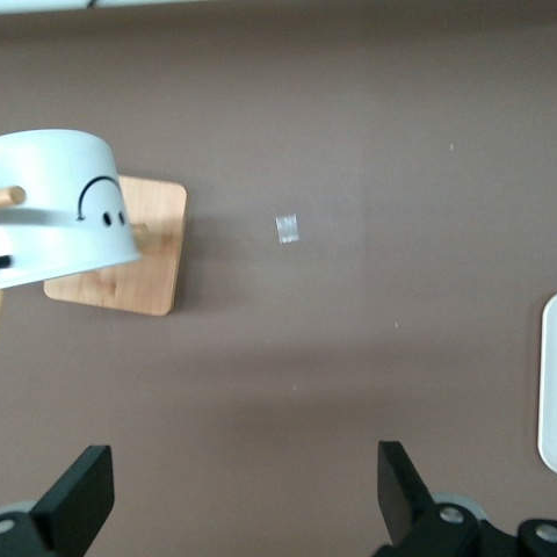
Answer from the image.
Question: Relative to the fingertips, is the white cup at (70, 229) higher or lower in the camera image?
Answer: Higher.

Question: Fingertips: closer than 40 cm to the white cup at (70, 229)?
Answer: Yes.

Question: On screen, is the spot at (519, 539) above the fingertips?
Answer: No.

